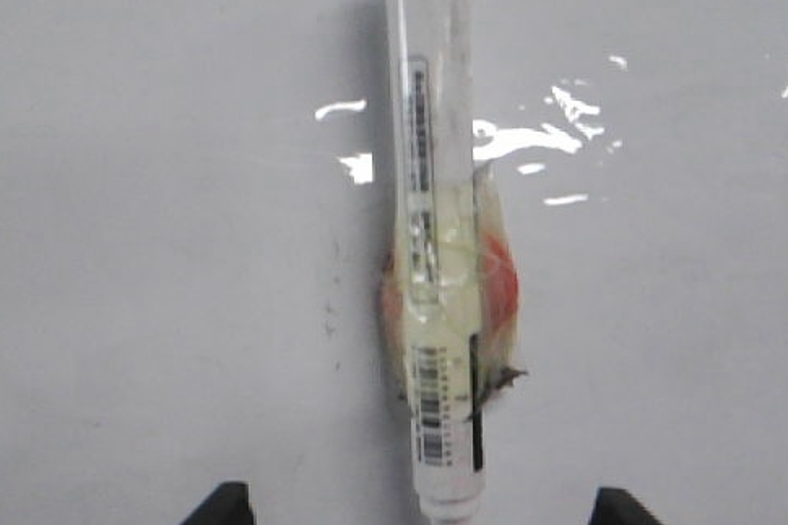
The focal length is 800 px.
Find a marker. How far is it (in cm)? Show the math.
Pixel: (437, 257)
Endpoints: (396, 283), (480, 280)
Span in pixels = sqrt((480 - 396)^2 + (283 - 280)^2) = 84 px
True span: about 1.7 cm
Depth = focal length * true span / span in pixels = 800 * 1.7 / 84 = 16.2 cm
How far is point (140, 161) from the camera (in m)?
0.163
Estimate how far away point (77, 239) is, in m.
0.163
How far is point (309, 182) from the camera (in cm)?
16.9
